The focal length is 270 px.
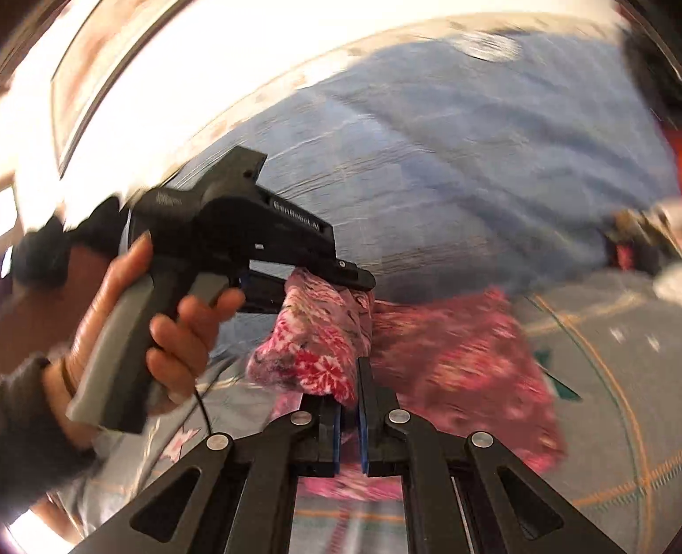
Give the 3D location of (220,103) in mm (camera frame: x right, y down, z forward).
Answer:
(-379, -556, 675)

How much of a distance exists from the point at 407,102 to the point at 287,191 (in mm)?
236

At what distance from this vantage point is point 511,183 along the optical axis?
1.003ft

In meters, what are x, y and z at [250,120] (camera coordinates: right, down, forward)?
(-0.172, -0.301, 0.438)

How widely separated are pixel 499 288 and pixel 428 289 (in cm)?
10.4

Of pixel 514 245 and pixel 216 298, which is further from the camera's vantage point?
pixel 514 245

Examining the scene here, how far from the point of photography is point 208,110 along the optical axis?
27.26 inches

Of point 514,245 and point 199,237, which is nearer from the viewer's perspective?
point 199,237

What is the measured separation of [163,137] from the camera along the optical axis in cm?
76.1

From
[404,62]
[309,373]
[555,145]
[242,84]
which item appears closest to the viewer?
[309,373]

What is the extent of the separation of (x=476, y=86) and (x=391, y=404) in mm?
433

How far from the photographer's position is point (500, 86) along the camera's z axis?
281 millimetres

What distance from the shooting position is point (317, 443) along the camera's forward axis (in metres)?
0.07

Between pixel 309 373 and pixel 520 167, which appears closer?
pixel 309 373

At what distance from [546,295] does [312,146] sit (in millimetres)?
413

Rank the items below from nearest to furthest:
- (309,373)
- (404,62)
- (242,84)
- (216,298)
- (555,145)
(309,373), (216,298), (555,145), (404,62), (242,84)

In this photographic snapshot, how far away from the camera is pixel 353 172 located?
38.2 centimetres

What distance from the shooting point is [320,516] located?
139mm

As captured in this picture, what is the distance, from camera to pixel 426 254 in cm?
36.3

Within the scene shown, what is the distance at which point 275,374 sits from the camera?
3.82 inches

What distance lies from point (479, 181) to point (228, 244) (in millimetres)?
335

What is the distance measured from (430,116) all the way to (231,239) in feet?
1.15

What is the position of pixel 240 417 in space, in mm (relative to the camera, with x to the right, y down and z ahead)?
(-131, 180, 302)
